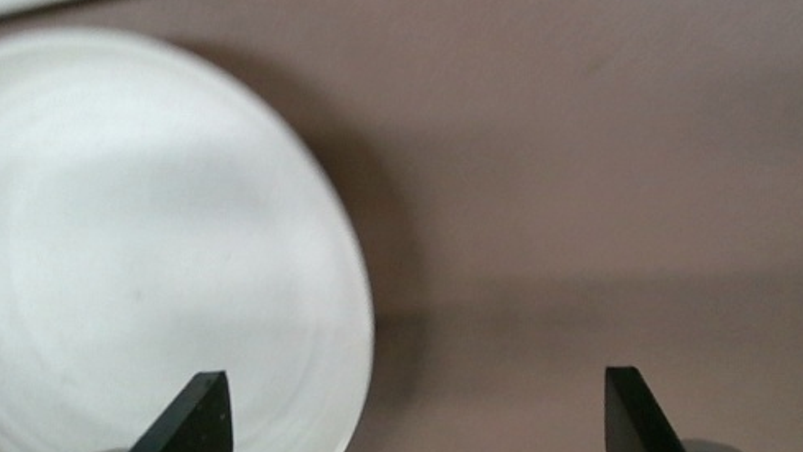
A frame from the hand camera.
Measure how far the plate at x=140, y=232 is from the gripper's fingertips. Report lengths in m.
My estimate: 0.137 m.
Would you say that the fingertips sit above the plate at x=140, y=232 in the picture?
No.
